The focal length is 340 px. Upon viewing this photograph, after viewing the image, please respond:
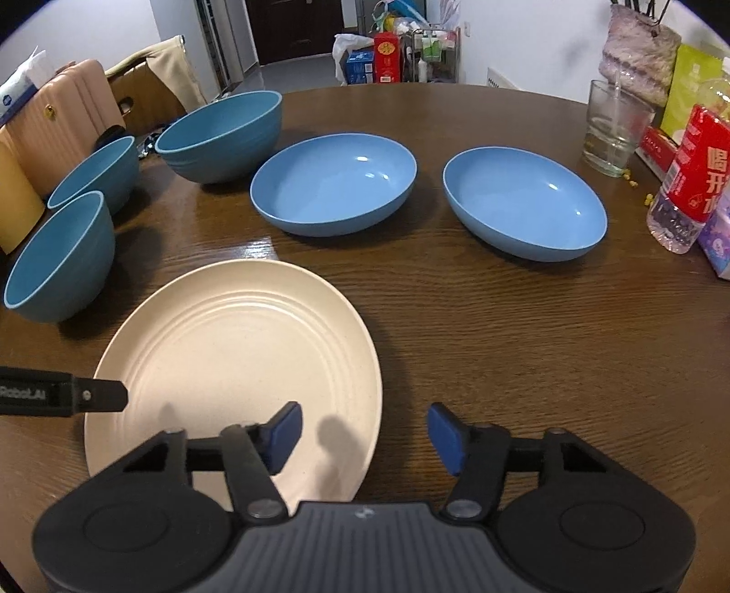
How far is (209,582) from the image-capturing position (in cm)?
3.5

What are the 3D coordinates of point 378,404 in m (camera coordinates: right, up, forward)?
(0.006, -0.035, 0.157)

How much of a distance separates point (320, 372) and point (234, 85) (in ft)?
13.986

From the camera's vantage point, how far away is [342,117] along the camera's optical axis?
401mm

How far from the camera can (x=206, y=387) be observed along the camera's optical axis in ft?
0.641

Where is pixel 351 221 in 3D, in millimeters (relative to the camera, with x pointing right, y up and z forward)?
(-11, 76, 231)

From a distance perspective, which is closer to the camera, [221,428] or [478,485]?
[478,485]

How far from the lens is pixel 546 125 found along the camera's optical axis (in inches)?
14.92

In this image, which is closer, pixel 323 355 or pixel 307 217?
pixel 323 355

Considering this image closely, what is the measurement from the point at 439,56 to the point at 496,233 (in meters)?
1.767

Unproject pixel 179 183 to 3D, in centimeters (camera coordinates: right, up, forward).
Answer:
(-23.4, 18.4, 35.1)

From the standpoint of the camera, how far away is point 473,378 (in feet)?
0.633

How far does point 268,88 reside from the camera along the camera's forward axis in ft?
8.914

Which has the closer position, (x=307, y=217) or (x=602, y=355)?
(x=602, y=355)

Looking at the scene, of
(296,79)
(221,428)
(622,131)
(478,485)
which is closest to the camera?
(478,485)

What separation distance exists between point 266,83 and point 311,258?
3824 mm

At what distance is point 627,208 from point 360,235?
0.296m

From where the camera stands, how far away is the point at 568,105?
0.443 meters

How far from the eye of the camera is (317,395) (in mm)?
184

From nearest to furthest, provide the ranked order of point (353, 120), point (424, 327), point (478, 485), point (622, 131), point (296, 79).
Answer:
point (478, 485), point (424, 327), point (622, 131), point (353, 120), point (296, 79)

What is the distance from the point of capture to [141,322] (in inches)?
8.06

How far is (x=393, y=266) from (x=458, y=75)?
1922mm

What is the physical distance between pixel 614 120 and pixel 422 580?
0.435 m
